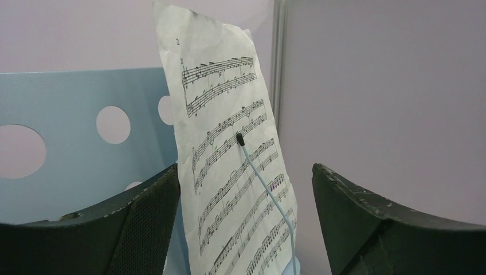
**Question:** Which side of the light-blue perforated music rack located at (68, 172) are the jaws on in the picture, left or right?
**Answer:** Right

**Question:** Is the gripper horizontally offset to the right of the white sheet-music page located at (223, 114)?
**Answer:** Yes

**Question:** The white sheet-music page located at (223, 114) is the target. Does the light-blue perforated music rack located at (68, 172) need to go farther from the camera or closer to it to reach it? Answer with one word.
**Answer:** Farther

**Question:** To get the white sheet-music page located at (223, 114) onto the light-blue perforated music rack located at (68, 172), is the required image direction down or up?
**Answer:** Down

